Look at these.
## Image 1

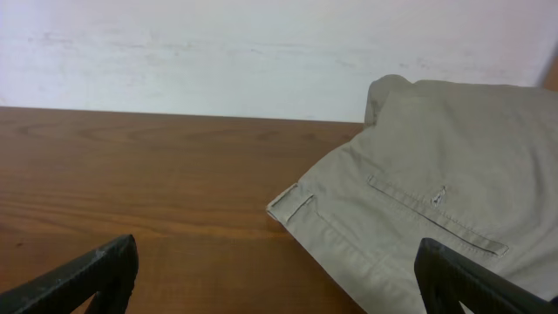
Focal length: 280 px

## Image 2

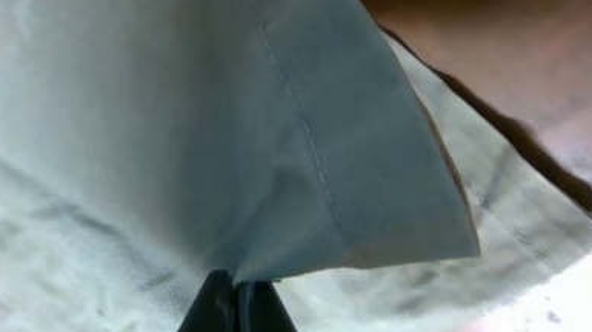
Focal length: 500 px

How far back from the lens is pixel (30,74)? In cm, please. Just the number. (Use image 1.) 57.6
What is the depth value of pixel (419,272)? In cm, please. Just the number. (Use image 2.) 18.1
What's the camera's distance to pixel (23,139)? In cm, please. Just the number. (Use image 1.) 49.0
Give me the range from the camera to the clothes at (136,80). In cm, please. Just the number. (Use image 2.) 17.7
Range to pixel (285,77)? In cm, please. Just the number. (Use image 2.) 16.4
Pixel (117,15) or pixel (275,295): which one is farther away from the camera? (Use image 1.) pixel (117,15)
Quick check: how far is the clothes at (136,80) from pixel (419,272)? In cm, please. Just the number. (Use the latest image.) 12.2
